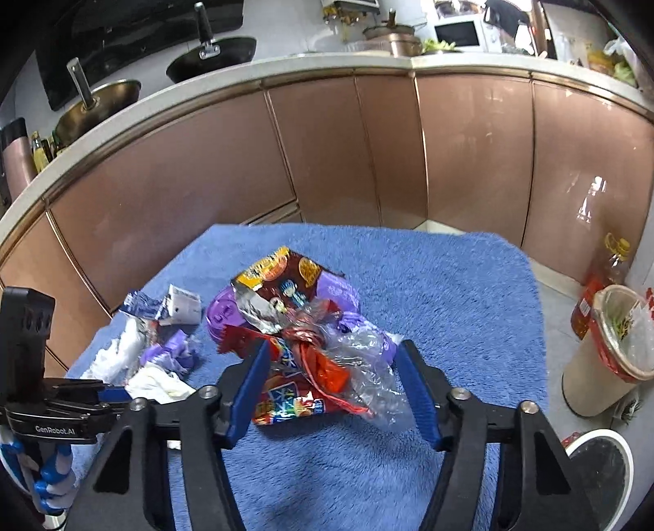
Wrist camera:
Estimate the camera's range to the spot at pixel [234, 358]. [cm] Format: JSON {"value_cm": 22.3}
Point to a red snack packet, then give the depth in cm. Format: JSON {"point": [290, 392], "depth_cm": 14.7}
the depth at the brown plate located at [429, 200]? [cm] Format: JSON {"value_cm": null}
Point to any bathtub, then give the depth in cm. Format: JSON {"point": null, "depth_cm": null}
